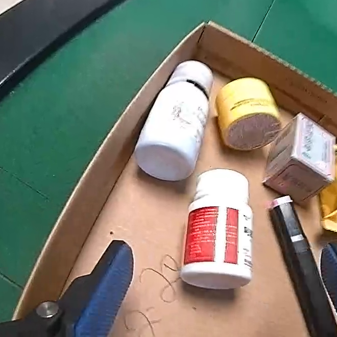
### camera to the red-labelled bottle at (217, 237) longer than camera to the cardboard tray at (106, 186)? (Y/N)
N

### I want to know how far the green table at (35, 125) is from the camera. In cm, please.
about 18.3 cm

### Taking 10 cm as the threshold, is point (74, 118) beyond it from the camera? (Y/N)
Y

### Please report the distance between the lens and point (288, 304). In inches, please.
about 6.5 in

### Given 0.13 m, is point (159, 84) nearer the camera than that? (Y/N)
N

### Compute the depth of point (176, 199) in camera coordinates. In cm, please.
about 18.1 cm

